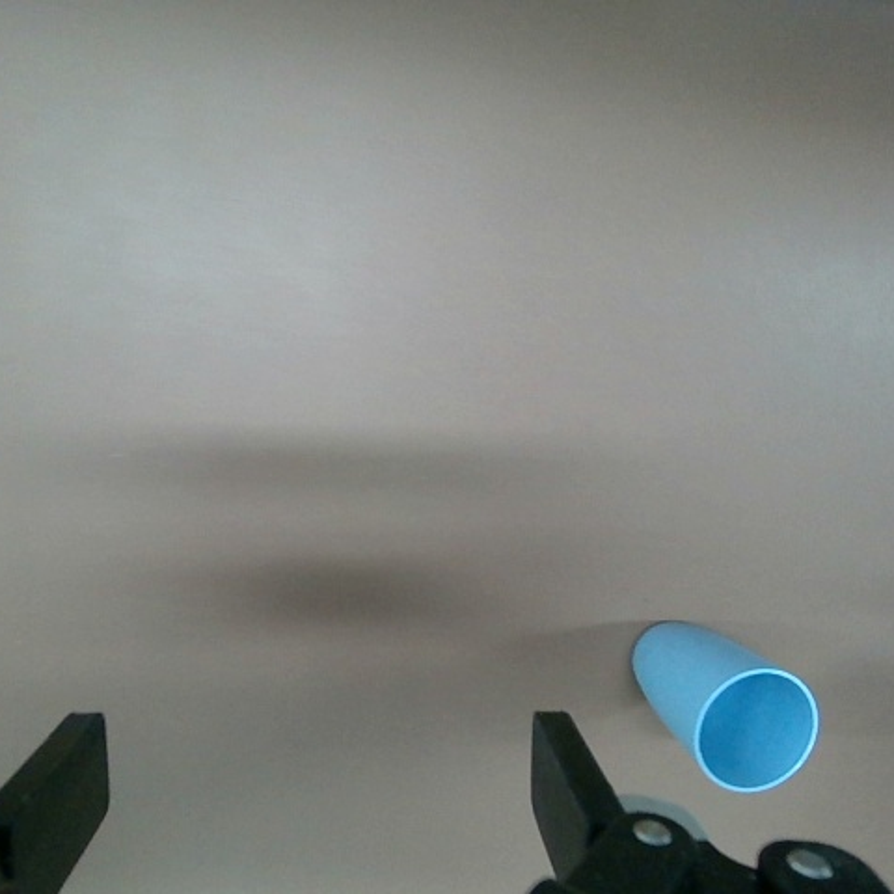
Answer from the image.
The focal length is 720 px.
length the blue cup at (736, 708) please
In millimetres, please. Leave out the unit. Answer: 122
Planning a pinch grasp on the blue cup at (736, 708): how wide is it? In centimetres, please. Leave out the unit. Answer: 6.8
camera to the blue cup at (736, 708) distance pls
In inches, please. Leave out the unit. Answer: 17.8
